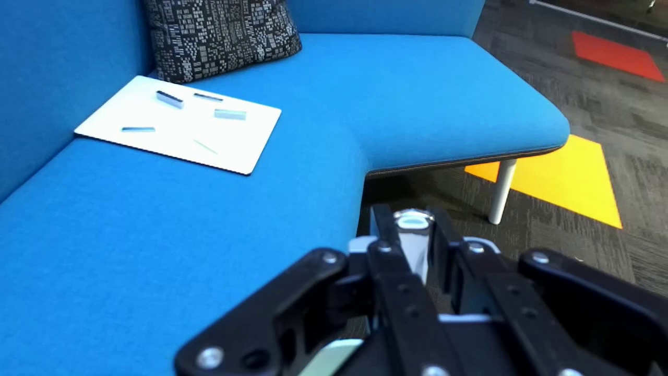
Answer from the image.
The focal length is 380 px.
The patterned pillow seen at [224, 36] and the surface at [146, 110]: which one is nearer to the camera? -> the surface at [146, 110]
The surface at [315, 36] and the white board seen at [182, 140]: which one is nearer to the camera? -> the white board seen at [182, 140]
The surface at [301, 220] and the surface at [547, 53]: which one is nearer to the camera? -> the surface at [301, 220]
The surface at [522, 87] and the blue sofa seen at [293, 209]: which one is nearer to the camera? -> the blue sofa seen at [293, 209]
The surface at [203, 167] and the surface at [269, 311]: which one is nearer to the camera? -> the surface at [269, 311]
